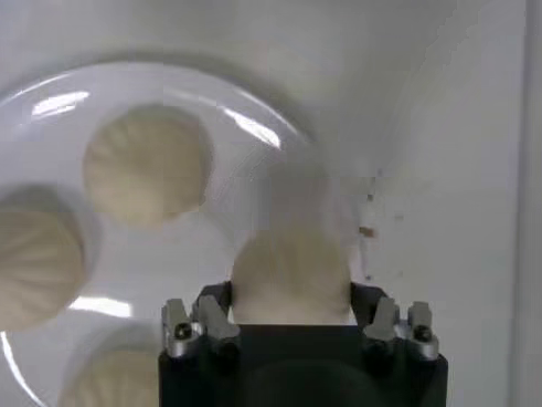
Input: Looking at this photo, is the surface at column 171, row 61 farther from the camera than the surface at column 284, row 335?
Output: yes
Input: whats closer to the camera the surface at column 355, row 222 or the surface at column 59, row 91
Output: the surface at column 59, row 91
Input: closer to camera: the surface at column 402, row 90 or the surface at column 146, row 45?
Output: the surface at column 146, row 45
